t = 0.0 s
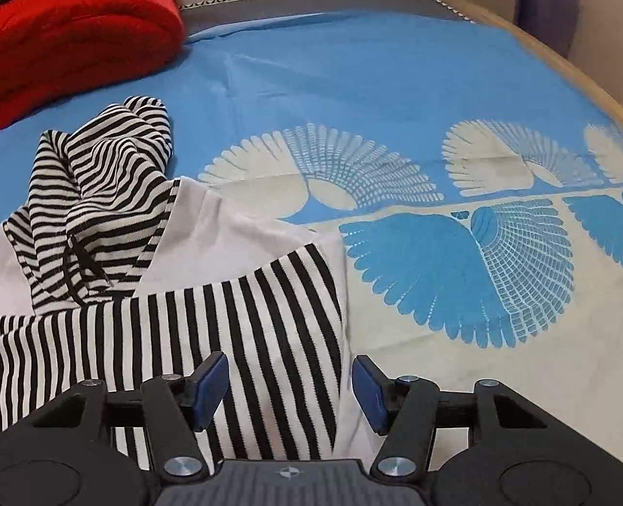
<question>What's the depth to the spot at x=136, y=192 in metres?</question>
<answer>Approximately 0.326 m</answer>
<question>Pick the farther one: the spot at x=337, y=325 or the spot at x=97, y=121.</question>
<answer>The spot at x=97, y=121</answer>
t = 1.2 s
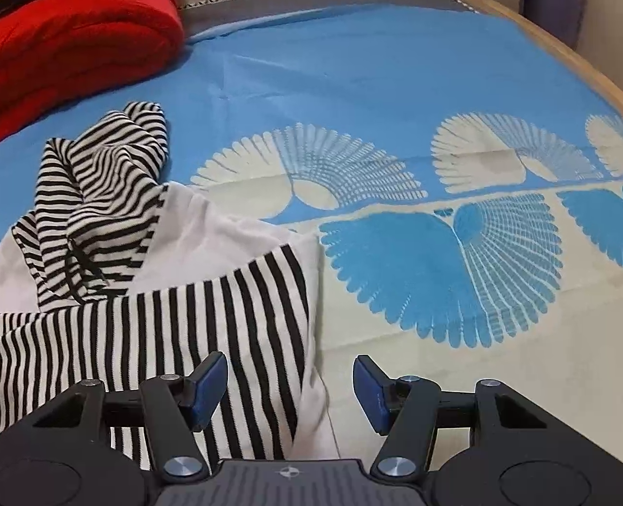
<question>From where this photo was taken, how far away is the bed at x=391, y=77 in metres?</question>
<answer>Approximately 0.526 m</answer>
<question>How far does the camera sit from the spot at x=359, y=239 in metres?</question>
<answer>Approximately 0.341 m</answer>
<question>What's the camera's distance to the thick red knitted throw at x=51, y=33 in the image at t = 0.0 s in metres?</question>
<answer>Approximately 0.424 m</answer>
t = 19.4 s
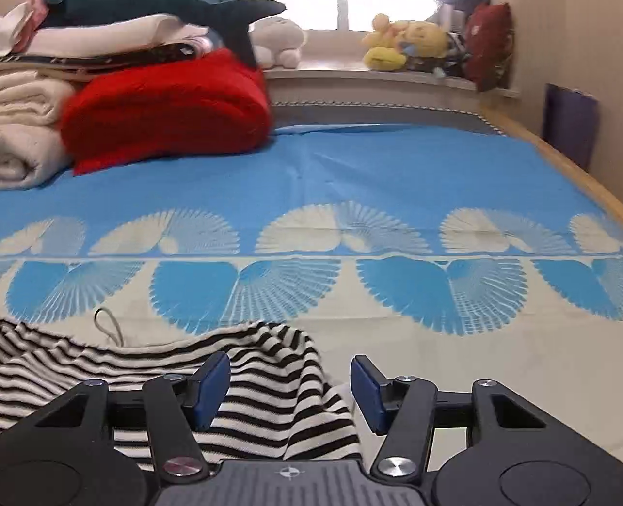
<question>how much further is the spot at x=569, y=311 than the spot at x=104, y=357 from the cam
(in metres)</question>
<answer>Approximately 0.083 m</answer>
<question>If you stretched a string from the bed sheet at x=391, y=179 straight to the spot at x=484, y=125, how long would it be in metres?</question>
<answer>Approximately 0.703 m</answer>
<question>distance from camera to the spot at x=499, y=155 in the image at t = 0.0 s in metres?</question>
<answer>Approximately 0.419 m</answer>
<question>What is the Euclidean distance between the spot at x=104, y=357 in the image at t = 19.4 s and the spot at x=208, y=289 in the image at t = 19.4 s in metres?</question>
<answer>Approximately 0.177 m</answer>
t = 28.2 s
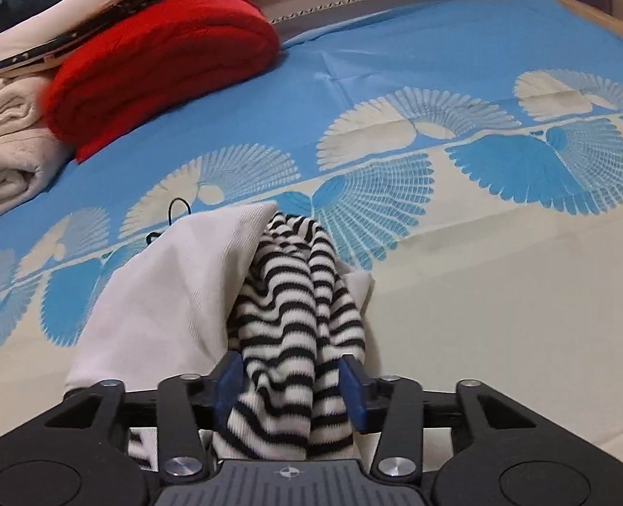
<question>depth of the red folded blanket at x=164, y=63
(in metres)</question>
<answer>Approximately 0.663 m</answer>
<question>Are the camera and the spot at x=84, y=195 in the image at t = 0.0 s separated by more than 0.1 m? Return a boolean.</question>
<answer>True</answer>
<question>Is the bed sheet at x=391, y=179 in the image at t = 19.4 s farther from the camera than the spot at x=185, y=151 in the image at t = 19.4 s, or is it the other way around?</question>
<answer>The spot at x=185, y=151 in the image at t = 19.4 s</answer>
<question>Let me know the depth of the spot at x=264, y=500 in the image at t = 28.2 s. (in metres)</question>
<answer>Approximately 0.047 m</answer>
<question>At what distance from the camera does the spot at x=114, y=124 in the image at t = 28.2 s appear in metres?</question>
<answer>Approximately 0.749 m</answer>
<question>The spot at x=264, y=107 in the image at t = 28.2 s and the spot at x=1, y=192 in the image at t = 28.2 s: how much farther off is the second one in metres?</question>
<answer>Approximately 0.149 m</answer>
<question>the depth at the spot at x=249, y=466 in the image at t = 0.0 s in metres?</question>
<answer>Approximately 0.055 m</answer>
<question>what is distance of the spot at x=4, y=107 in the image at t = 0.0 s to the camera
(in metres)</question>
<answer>Approximately 0.495 m</answer>
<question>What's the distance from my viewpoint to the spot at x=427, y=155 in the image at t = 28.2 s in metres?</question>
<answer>Approximately 0.395 m</answer>
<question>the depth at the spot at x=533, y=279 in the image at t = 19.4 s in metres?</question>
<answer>Approximately 0.484 m</answer>
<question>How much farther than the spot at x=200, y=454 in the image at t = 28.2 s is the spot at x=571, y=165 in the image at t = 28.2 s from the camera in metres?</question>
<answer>Approximately 0.264 m</answer>
